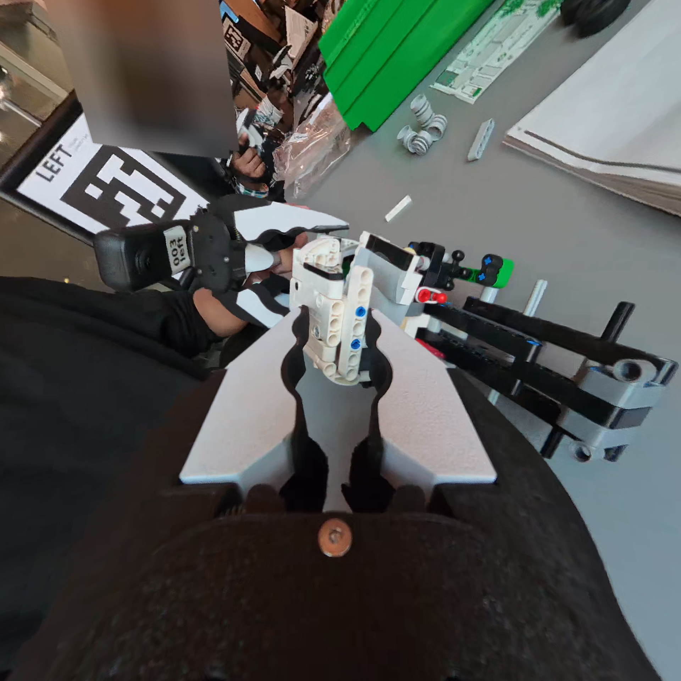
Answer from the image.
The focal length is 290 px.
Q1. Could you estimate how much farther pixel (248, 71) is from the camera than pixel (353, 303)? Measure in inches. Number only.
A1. 53.7

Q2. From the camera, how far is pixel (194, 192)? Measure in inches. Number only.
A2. 25.2

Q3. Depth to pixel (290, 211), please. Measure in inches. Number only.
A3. 8.7

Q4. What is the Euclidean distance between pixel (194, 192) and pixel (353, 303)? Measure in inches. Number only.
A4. 26.9

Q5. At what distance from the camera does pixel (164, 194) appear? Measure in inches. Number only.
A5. 23.6

